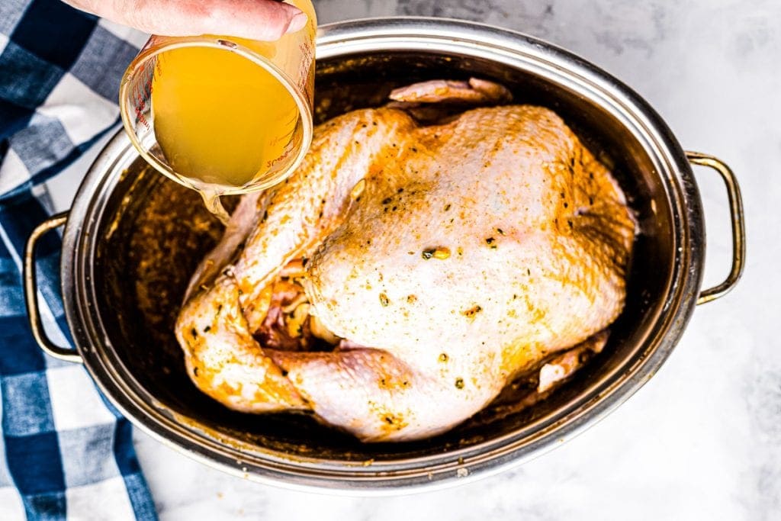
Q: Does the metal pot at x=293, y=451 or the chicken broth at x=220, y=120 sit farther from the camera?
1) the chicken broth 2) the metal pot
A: 2
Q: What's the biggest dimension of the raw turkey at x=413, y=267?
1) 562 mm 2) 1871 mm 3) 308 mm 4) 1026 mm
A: 3
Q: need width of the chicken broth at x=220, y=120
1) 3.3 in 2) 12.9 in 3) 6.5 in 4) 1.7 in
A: 1
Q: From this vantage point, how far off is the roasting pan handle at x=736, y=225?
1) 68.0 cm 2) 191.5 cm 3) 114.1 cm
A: 1
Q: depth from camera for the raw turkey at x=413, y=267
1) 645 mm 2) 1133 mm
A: 1
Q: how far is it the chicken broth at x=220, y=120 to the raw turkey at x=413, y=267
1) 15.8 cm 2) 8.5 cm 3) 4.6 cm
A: 1
